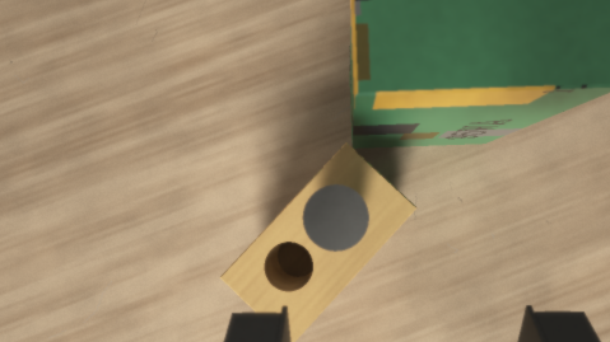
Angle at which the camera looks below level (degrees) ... 84 deg
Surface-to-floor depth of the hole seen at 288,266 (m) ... 0.03 metres
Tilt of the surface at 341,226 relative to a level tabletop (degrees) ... 0 deg
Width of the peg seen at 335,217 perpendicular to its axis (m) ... 0.02 metres
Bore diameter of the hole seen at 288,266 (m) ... 0.02 metres
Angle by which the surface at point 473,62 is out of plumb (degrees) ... 90 deg
